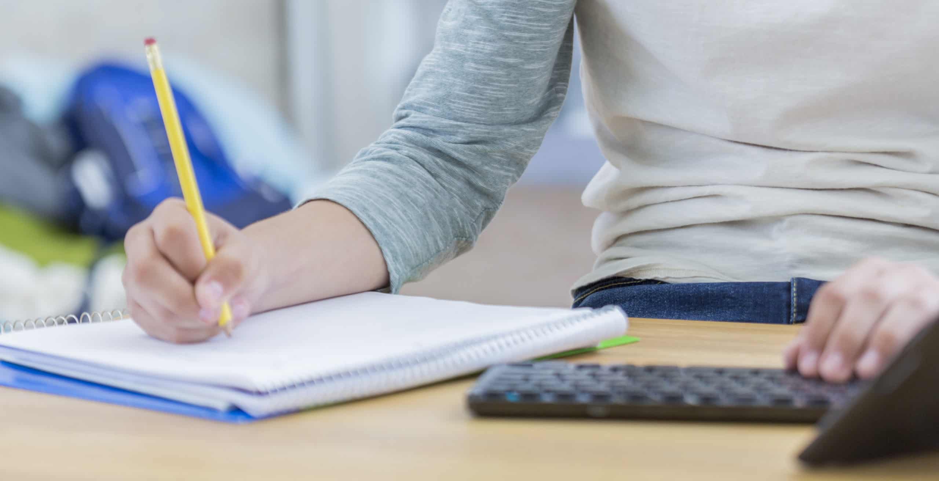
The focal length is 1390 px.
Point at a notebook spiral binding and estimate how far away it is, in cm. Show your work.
Location: (436, 363)
Opposite edges: (261, 391), (624, 318)
Span in pixels = √((624 − 261)² + (391 − 318)²) = 370 px
Actual span ≈ 19.2 cm
Distance = focal length × actual span / span in pixels = 1390 × 19.2 / 370 = 72.1 cm
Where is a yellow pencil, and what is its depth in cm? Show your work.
Location: (183, 162)
Opposite edges: (149, 39), (228, 334)
Span in pixels = √((228 − 149)² + (334 − 39)²) = 305 px
Actual span ≈ 16.5 cm
Distance = focal length × actual span / span in pixels = 1390 × 16.5 / 305 = 75.2 cm
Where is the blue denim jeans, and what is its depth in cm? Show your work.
Location: (703, 300)
Opposite edges: (574, 296), (808, 301)
Span in pixels = √((808 − 574)² + (301 − 296)²) = 234 px
Actual span ≈ 16.7 cm
Distance = focal length × actual span / span in pixels = 1390 × 16.7 / 234 = 99.2 cm
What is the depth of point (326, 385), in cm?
68.8
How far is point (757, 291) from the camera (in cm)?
96.7
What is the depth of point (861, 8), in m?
0.97
